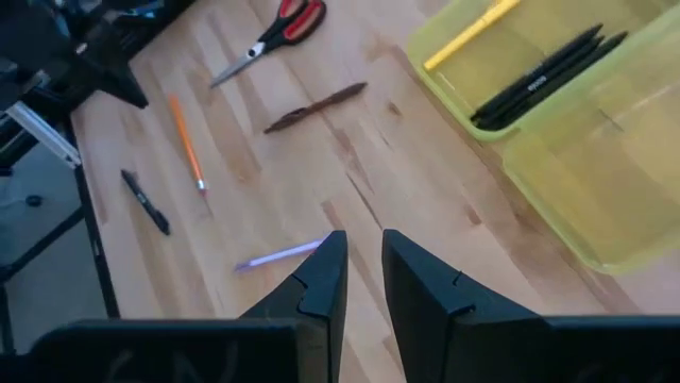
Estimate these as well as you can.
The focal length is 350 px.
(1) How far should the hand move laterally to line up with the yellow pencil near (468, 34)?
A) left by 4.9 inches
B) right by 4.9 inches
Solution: B) right by 4.9 inches
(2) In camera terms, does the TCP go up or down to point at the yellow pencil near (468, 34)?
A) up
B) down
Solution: A) up
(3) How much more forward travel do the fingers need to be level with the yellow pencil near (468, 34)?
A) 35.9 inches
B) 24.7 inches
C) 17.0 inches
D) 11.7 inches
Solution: D) 11.7 inches
